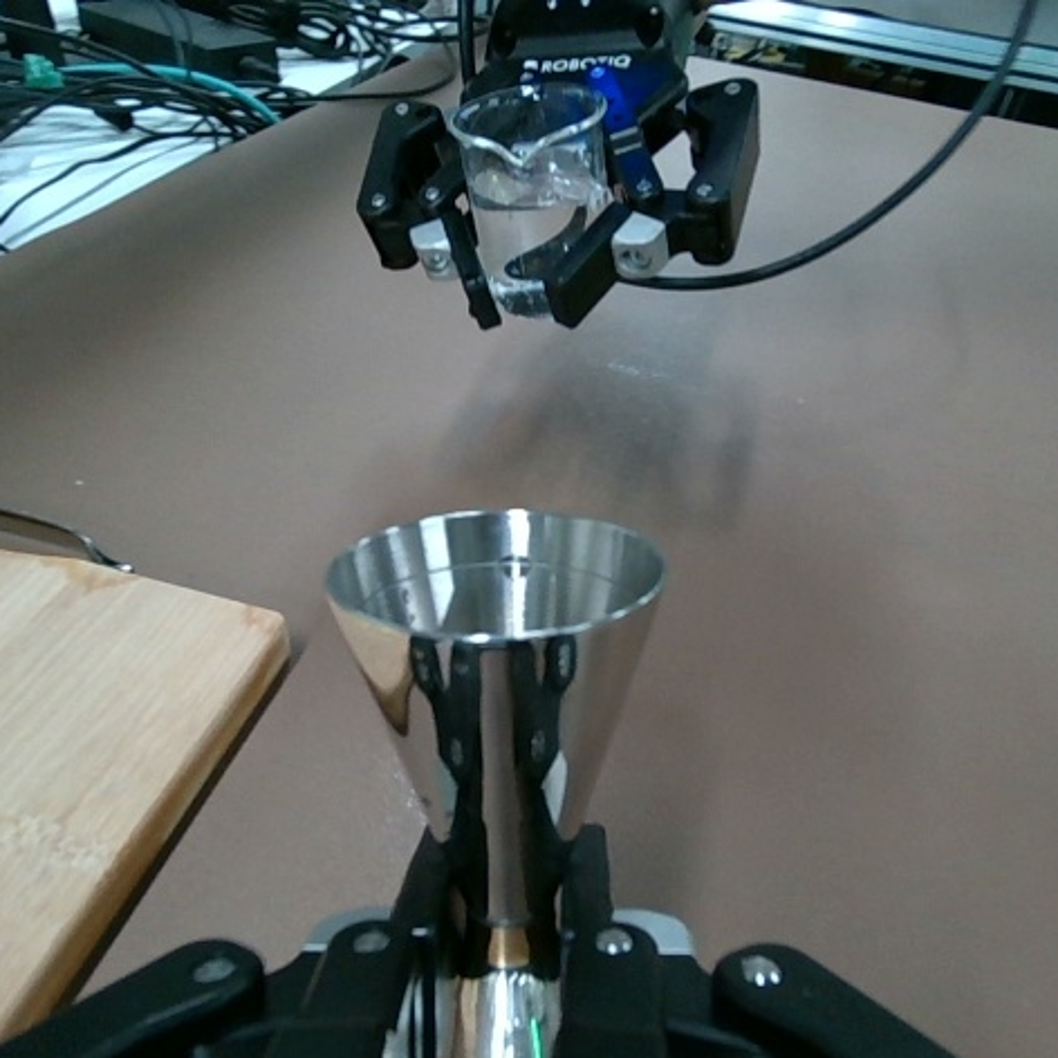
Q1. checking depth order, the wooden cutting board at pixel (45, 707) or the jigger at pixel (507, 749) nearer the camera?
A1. That would be the jigger.

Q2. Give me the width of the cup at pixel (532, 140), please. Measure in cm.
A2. Looks like 4.4 centimeters.

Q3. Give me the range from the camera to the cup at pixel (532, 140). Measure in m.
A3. 0.272 meters, roughly.

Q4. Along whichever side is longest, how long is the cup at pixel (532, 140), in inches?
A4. 2.8 inches end to end.

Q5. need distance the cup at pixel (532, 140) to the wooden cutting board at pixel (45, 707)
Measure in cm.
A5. That's roughly 22.4 centimeters.

